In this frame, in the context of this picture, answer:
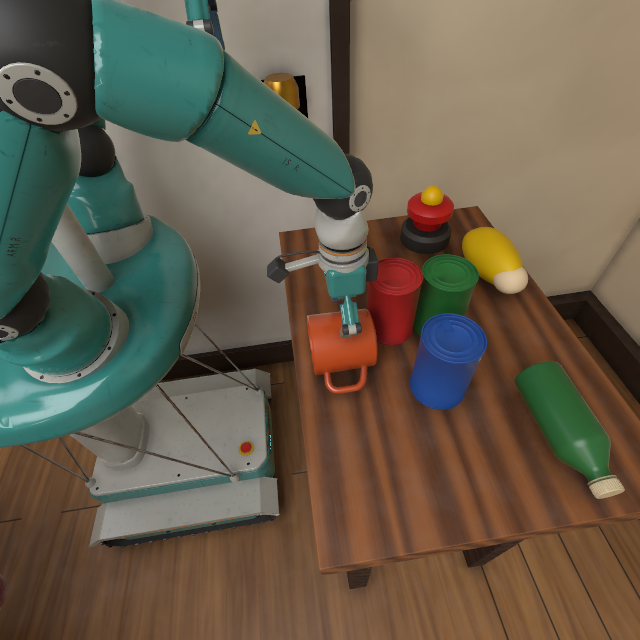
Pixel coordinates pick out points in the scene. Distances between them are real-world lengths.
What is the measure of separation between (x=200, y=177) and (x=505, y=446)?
0.914 m

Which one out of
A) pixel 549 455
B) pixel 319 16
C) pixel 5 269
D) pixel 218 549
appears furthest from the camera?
pixel 218 549

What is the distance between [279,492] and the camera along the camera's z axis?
127.3 cm

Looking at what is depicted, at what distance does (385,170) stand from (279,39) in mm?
426

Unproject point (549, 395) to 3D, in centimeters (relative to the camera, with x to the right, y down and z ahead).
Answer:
(32.1, 10.6, 53.1)

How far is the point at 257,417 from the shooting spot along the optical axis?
3.997 feet

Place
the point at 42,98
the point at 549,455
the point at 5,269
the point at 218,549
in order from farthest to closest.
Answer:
the point at 218,549 → the point at 549,455 → the point at 5,269 → the point at 42,98

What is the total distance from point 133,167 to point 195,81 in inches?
32.04

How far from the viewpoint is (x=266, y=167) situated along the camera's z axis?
33.9cm

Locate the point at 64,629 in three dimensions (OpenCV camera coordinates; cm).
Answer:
(-71.6, 86.7, 106.5)

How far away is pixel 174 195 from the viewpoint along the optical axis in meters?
1.016

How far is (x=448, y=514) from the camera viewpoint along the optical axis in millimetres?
497

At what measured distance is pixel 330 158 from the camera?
0.370 metres

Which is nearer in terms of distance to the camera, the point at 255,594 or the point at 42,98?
the point at 42,98

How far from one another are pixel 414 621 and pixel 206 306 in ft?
3.706

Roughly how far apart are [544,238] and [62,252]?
1.448m

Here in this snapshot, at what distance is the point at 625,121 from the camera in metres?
1.074

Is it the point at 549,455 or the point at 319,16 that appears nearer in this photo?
the point at 549,455

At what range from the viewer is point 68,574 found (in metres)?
1.152

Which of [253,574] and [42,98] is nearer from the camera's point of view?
[42,98]

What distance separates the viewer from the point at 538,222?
4.284ft

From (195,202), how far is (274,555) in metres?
1.062

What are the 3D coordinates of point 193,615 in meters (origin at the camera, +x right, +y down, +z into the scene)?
(-0.356, 0.831, 1.069)
